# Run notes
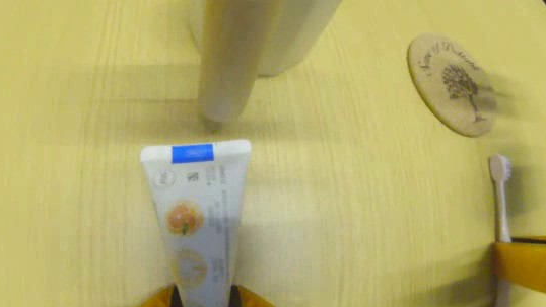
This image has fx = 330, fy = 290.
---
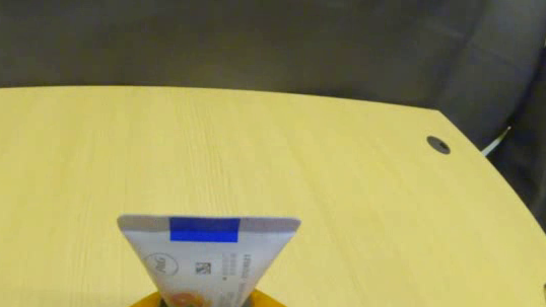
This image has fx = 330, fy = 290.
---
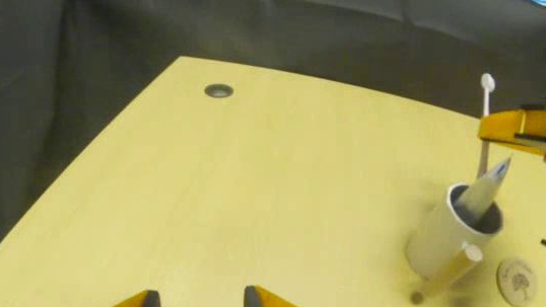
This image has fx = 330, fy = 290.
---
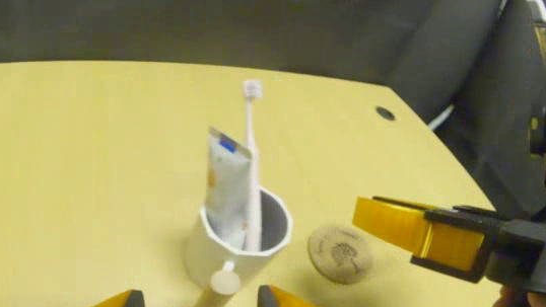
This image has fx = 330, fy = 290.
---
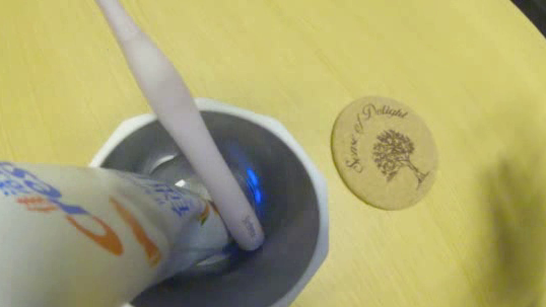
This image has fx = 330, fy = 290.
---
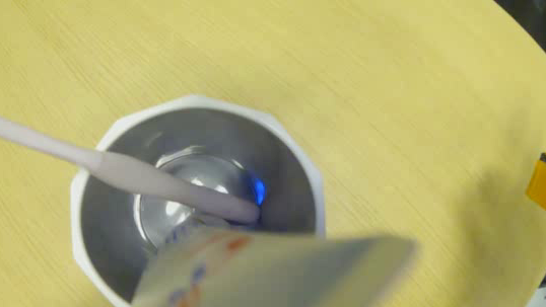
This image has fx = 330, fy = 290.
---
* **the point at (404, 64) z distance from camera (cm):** 34.4
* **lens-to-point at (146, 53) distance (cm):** 29.6
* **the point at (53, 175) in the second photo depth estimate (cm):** 34.8
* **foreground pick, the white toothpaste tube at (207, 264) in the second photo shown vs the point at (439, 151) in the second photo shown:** white toothpaste tube at (207, 264) in the second photo shown
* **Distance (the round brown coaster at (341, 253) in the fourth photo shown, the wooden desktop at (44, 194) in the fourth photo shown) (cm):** 43.0
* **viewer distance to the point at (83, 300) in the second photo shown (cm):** 23.5
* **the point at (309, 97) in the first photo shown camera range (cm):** 21.2
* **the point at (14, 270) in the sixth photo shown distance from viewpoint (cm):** 20.8
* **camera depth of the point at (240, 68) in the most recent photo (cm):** 30.6
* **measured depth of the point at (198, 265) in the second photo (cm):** 8.6
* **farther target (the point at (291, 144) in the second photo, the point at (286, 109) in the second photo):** point at (286, 109) in the second photo
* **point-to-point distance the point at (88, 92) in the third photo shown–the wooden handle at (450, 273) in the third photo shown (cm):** 112.1
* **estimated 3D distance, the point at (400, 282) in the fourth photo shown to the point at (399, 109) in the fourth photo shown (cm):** 64.2
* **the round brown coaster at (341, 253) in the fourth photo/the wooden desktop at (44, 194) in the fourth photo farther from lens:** round brown coaster
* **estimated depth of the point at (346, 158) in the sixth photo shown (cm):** 29.4
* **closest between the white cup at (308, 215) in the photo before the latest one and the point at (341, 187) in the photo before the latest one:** white cup at (308, 215) in the photo before the latest one
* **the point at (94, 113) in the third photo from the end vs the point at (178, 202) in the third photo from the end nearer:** point at (178, 202) in the third photo from the end
